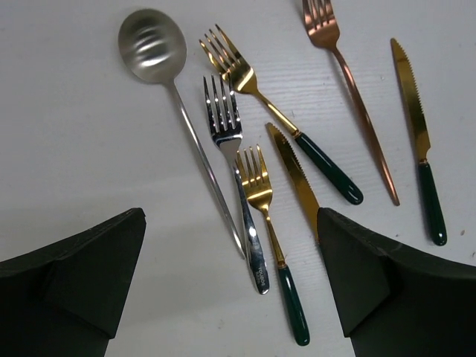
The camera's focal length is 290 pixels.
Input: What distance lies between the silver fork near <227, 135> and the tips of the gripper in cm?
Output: 10.9 centimetres.
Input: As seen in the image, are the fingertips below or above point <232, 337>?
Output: Above.
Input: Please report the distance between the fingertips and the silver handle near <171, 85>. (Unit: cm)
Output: 13.6 centimetres.
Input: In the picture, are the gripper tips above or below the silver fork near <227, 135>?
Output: Below.
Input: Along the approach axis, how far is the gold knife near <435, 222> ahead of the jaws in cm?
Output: 6.0 centimetres.
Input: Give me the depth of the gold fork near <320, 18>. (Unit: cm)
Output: 24.0 centimetres.
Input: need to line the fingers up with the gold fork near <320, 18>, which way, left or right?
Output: Right.
